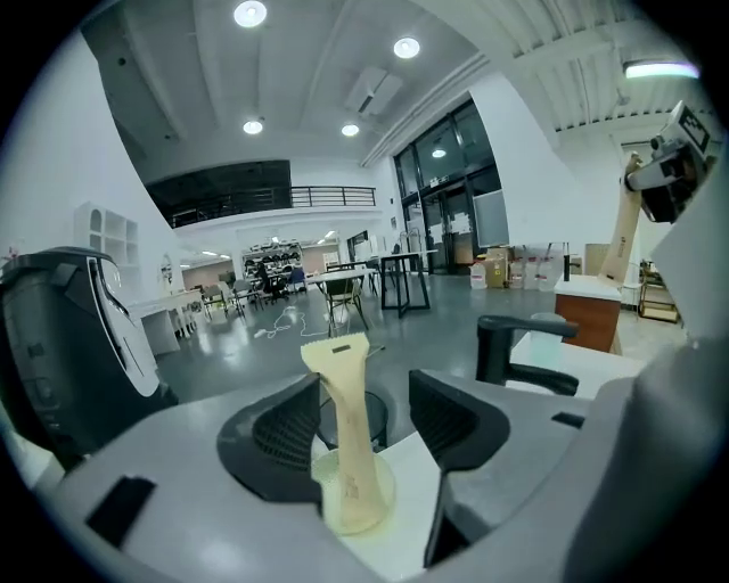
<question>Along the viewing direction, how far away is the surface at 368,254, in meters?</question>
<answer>Approximately 7.49 m.</answer>
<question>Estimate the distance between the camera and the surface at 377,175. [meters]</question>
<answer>Depth: 6.10 m.</answer>
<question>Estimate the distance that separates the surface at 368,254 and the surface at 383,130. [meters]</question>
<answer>Somewhere around 4.84 m.</answer>
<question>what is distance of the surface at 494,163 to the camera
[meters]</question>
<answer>2.82 m, roughly.</answer>
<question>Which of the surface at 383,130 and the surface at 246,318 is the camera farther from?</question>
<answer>It would be the surface at 383,130.</answer>
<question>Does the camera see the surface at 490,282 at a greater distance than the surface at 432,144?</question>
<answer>No</answer>
